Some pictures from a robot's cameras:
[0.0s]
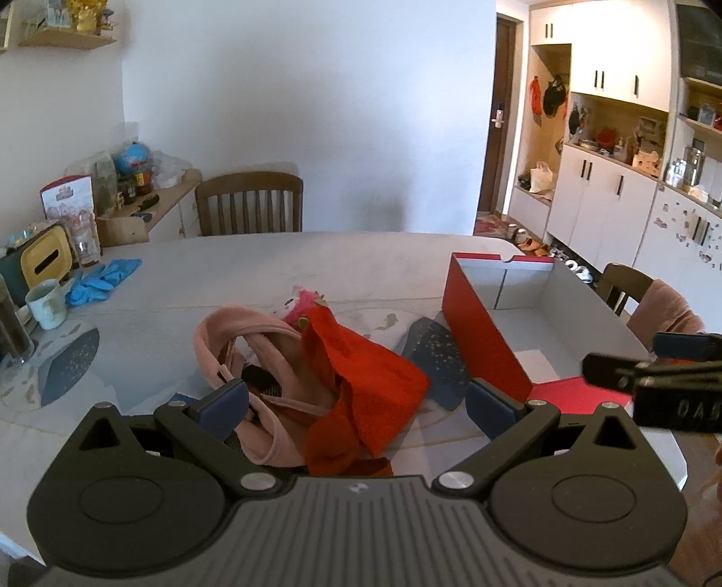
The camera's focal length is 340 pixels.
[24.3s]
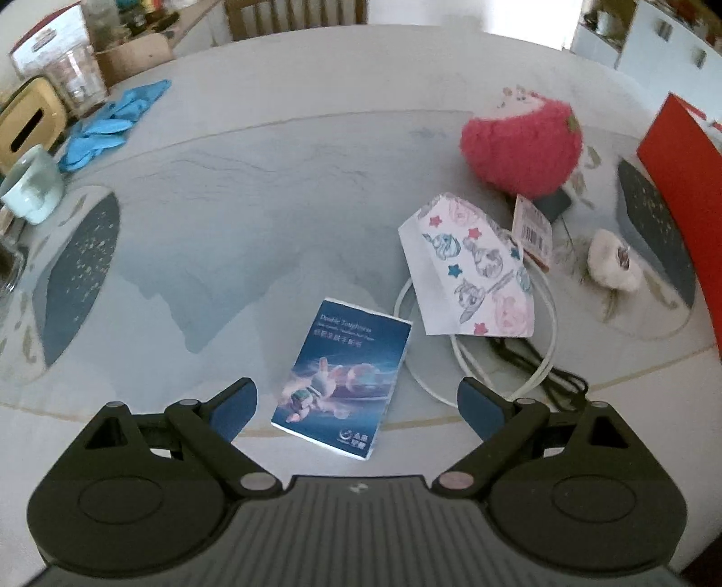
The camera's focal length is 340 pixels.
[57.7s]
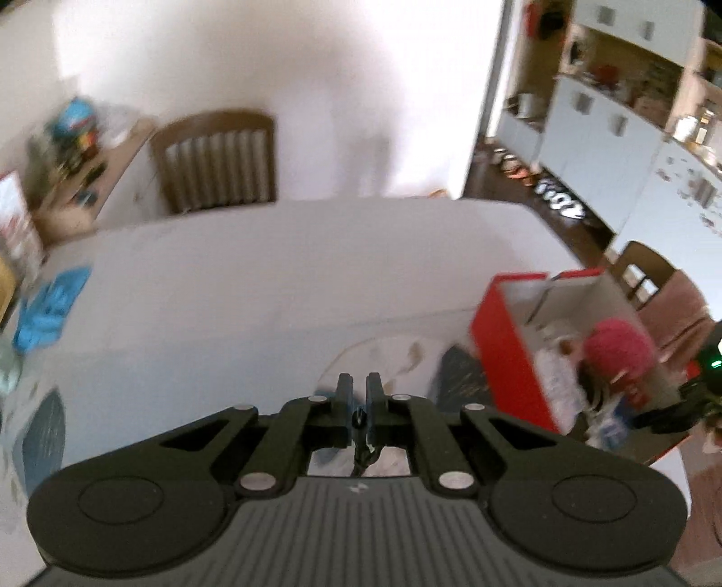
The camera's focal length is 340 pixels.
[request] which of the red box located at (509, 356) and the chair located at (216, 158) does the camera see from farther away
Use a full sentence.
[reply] For the red box located at (509, 356) versus the chair located at (216, 158), the deeper object is the chair.
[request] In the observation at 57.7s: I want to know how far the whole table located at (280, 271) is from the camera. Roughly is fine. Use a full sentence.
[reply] The whole table located at (280, 271) is at a depth of 506 mm.
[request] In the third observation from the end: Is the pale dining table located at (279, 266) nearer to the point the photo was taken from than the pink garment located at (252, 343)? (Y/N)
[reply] N
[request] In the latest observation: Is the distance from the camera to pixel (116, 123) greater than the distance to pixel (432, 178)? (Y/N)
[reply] N
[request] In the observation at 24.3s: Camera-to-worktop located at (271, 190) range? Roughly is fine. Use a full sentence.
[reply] The depth of the worktop located at (271, 190) is 258 mm.
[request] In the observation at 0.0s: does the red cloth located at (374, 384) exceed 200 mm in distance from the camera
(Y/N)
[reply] Y
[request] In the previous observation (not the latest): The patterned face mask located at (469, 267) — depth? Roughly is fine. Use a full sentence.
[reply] From the lens, the patterned face mask located at (469, 267) is about 199 mm away.
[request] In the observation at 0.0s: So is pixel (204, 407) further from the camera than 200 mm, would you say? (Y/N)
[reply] N
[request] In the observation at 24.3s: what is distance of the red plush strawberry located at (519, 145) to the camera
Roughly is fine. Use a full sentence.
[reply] Relative to the camera, the red plush strawberry located at (519, 145) sits at a depth of 192 mm.
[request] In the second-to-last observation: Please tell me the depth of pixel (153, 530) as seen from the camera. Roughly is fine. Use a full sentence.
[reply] Seen from the camera, pixel (153, 530) lies at a depth of 39 mm.
